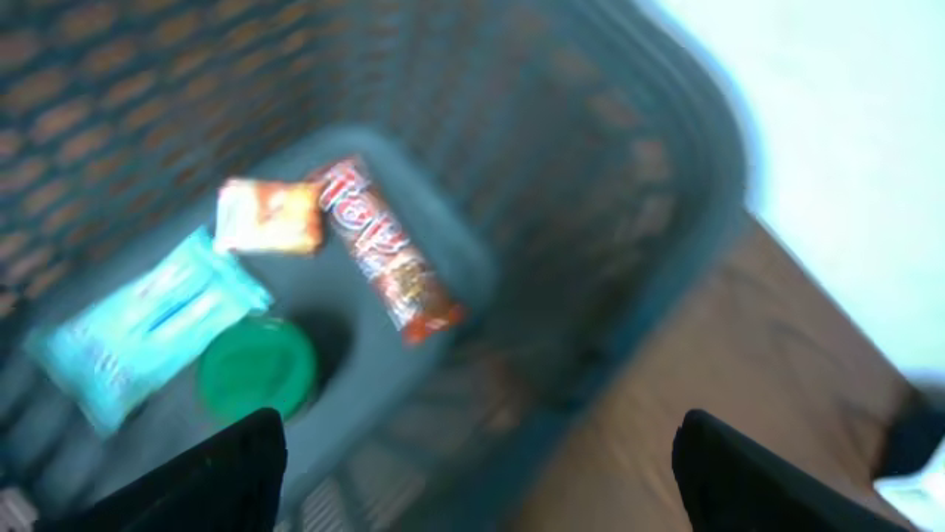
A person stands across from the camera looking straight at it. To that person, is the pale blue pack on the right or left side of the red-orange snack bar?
Right
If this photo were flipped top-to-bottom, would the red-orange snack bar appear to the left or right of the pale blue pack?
Right
